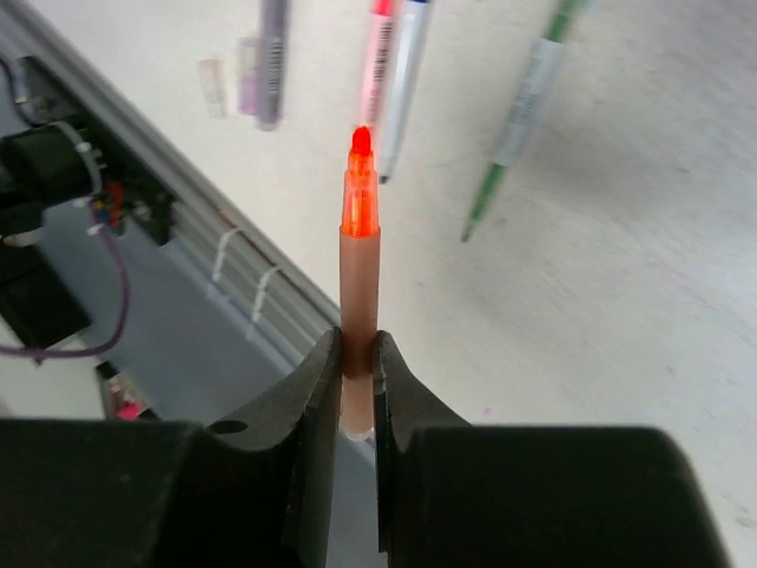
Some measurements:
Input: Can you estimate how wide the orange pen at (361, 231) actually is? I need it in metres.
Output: 0.011 metres.
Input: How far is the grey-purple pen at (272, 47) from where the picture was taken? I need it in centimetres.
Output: 23.1 centimetres.
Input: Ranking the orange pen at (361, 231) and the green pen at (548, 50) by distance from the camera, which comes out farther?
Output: The green pen.
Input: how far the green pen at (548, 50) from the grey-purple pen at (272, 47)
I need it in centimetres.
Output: 13.8 centimetres.
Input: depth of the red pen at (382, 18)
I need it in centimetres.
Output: 19.0 centimetres.
